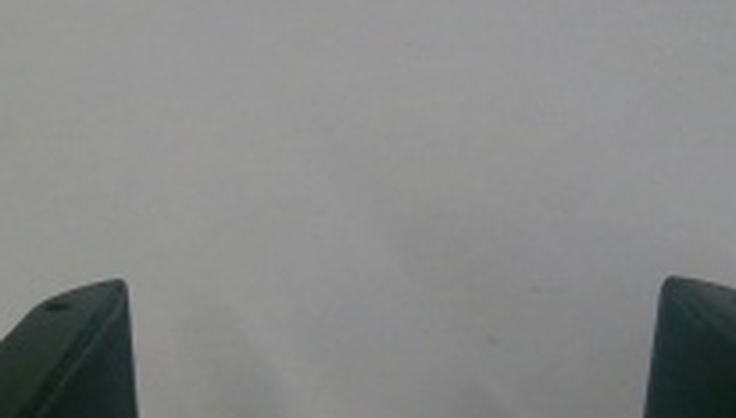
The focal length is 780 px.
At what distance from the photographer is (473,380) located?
0.132 metres

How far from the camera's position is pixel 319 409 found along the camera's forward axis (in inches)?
5.13

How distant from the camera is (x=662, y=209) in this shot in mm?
150

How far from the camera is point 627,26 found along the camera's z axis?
7.11 inches

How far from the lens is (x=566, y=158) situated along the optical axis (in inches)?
6.26

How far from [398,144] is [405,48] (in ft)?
0.094

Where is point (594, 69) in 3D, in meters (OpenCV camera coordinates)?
(0.049, -0.030, 0.173)

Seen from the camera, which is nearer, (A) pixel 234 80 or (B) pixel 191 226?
(B) pixel 191 226

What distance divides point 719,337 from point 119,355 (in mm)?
65

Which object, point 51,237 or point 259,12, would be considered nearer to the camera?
point 51,237

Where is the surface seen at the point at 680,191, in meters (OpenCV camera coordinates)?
(0.059, -0.003, 0.152)

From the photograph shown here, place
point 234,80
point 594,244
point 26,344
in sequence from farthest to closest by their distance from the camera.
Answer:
point 234,80 > point 594,244 > point 26,344

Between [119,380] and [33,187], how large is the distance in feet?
0.319

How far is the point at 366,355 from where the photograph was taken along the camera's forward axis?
0.136m

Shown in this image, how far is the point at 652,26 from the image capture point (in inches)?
7.08

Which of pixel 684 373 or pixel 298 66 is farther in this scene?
pixel 298 66

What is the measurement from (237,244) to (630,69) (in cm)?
9.2

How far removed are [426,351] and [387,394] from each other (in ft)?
0.035

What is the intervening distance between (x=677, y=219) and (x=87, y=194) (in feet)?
0.386

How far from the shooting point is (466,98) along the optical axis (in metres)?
0.171

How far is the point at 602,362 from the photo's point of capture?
13.2 cm

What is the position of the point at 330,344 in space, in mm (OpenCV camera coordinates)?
(-7, 24, 137)

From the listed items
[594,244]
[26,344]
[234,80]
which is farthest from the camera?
[234,80]
